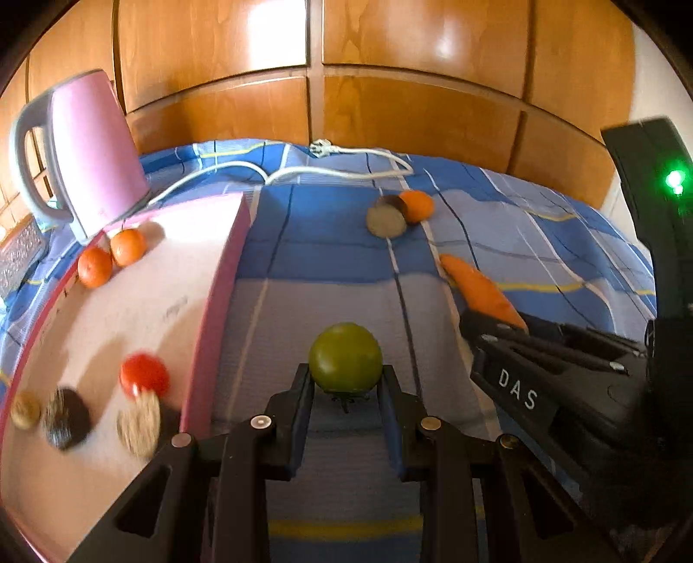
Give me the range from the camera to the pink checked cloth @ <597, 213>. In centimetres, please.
I don't see any pink checked cloth in this image.
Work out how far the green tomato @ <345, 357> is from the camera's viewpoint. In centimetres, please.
10.3 centimetres
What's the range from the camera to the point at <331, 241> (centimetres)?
22.4 centimetres
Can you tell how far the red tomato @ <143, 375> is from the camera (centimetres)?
9.9 centimetres
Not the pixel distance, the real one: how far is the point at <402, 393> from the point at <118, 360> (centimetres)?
17.4 centimetres
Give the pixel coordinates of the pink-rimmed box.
<217, 303>
